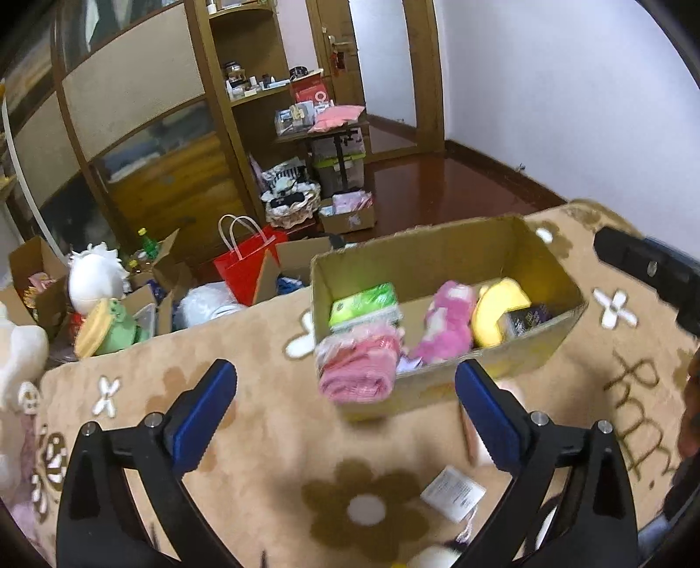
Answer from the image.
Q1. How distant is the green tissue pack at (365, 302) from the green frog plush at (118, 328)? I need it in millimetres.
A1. around 641mm

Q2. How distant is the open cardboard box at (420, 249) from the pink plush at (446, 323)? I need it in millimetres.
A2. around 82mm

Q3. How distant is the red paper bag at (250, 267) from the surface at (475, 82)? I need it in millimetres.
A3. around 1815mm

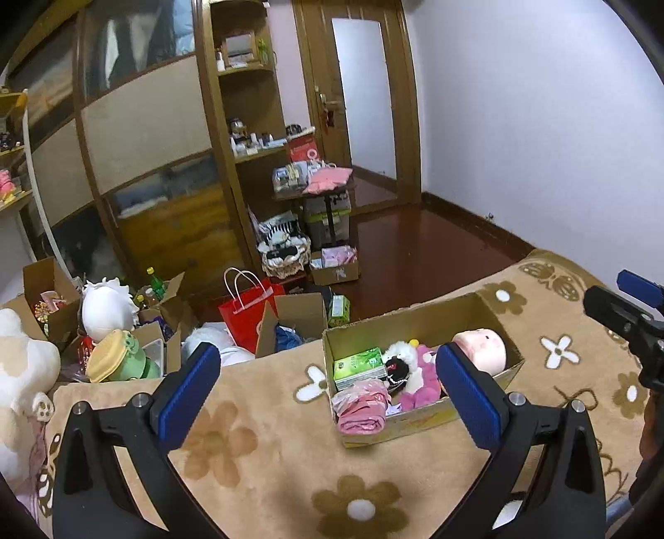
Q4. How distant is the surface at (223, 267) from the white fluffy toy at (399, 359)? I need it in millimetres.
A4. around 1199mm

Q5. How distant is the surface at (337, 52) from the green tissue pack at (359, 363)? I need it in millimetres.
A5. around 1935mm

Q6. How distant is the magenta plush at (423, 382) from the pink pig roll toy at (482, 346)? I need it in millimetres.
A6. around 98mm

